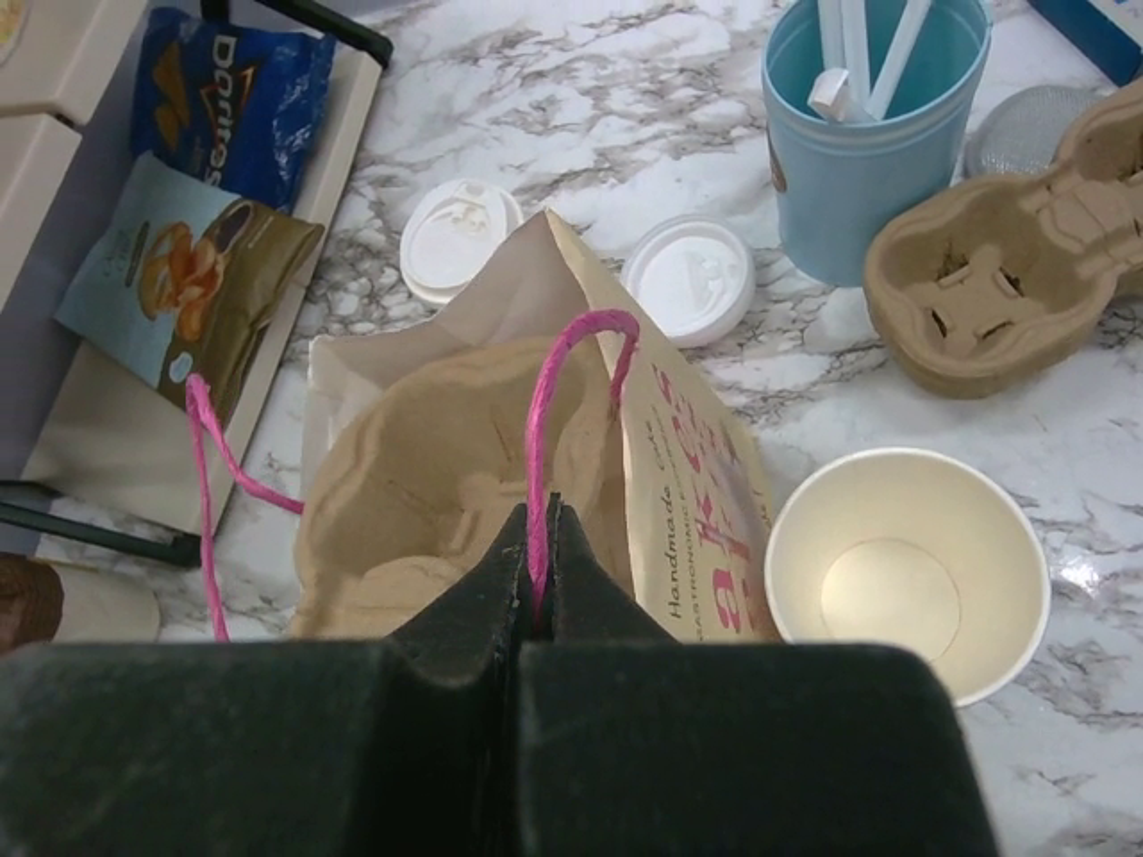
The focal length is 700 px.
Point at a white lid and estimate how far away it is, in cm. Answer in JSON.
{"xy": [688, 272], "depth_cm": 49.2}
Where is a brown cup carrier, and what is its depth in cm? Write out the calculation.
Location: (993, 277)
Edges: (991, 176), (1085, 338)
Apparent span = √((1085 − 991)² + (338 − 176)²) = 187 px
Real span ≈ 10.2 cm
Depth = focal length × real span / apparent span = 700 × 10.2 / 187 = 38.2 cm
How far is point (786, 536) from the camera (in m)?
0.268
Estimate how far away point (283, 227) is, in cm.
58.0
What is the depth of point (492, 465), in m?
0.256
